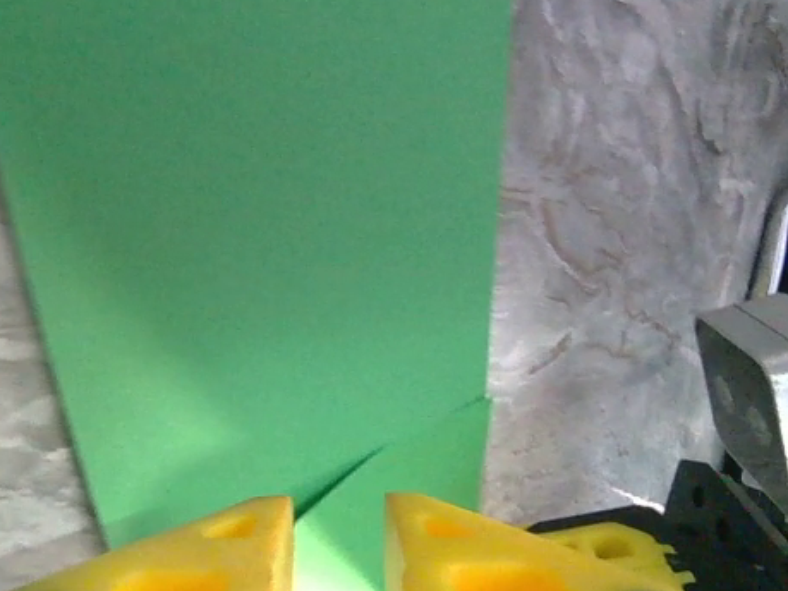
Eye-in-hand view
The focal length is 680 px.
How much up-down offset separates the paper located at <266, 208> from the TCP's approach line in the tool frame?
1. 1.3 inches up
2. 1.3 inches down
1
Estimate how much forward motion is left before the fingertips draw even with the paper located at <266, 208>.
1. 1.6 inches
2. 0.9 inches
1
Is the paper located at <266, 208> located at the right of the gripper, in this picture?
1. No
2. Yes
1
